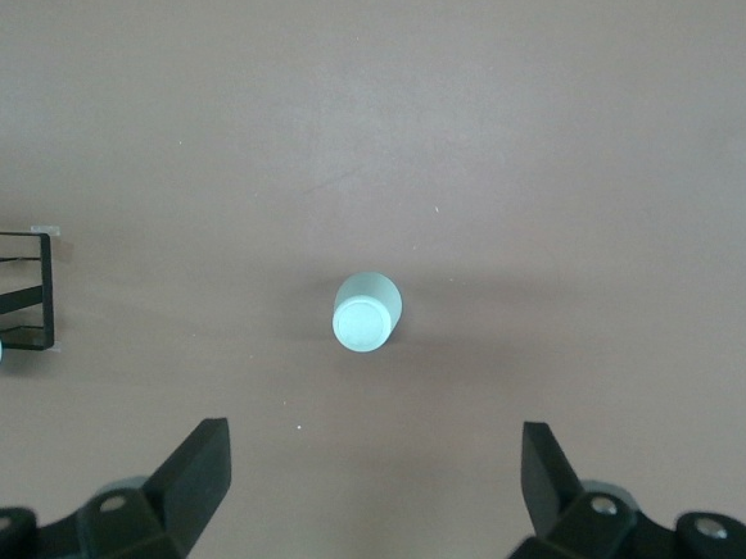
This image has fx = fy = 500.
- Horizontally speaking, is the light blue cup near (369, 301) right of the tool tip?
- No
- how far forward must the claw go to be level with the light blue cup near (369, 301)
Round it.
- 31 centimeters in the pointing direction.
